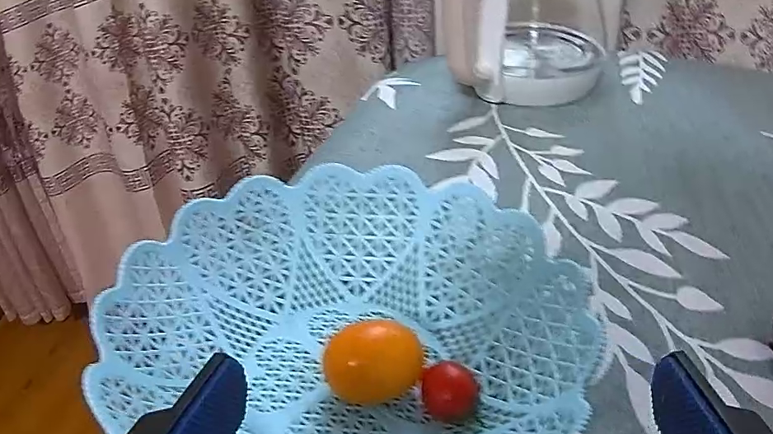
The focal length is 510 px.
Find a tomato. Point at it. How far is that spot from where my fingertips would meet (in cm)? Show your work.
Where the fingertips would meet: at (443, 348), depth ≈ 13.1 cm
Tomato: at (447, 385), depth ≈ 20.4 cm
Forward = object depth - fingertip depth = 20.4 - 13.1 = 7.3 cm
Right of the fingertips ≈ 0.2 cm
Down from the fingertips ≈ 3.6 cm
Distance = sqrt(forward^2 + right^2 + down^2) = sqrt(7.3^2 + 0.2^2 + 3.6^2) = 8.1 cm
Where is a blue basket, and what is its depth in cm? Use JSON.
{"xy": [260, 273], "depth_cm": 26.3}
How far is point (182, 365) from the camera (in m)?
0.207
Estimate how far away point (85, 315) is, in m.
1.216
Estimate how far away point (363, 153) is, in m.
0.393
